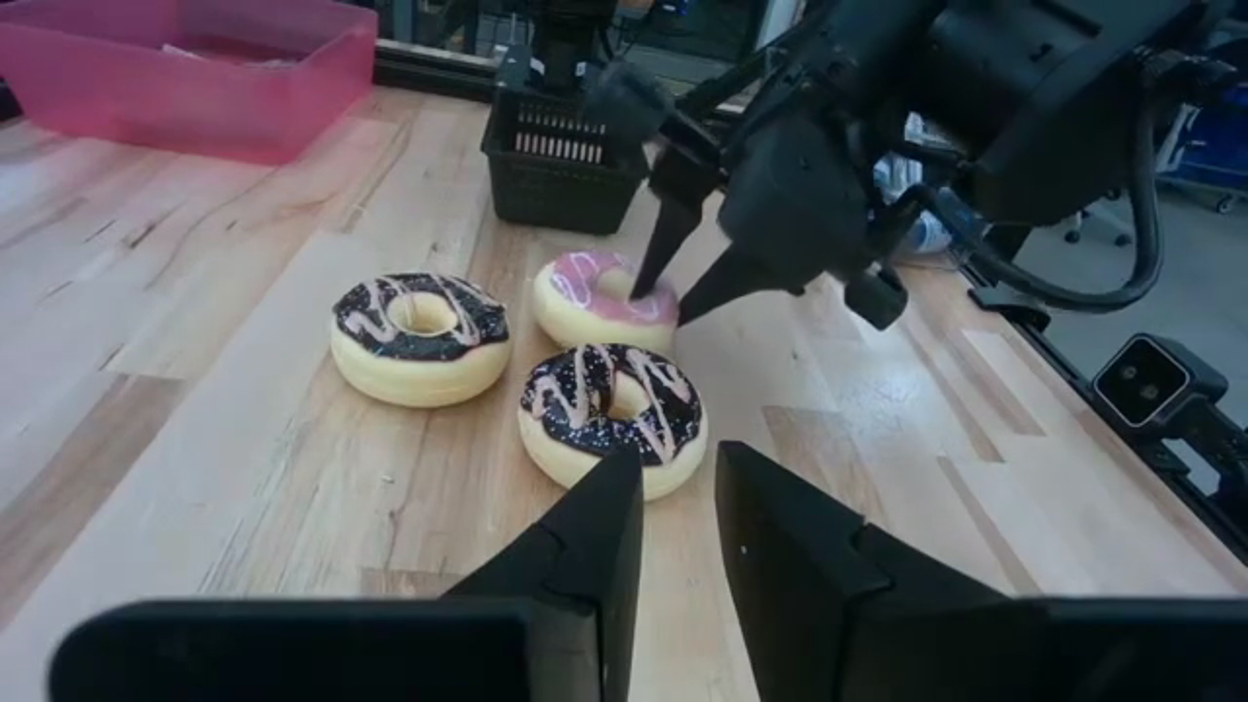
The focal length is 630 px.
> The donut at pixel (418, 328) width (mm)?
~77 mm.
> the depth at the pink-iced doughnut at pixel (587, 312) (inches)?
~12.6 in.
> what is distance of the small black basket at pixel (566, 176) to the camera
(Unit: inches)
~16.4 in.
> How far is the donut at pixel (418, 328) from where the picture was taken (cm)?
~29.7 cm.
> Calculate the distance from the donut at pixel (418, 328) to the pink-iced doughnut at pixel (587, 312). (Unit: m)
~0.082 m.
